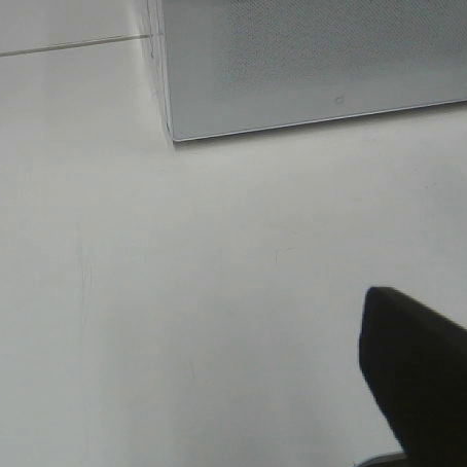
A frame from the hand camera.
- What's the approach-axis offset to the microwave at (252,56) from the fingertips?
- 38.0 cm forward.
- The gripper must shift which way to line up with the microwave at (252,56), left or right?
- The answer is right.
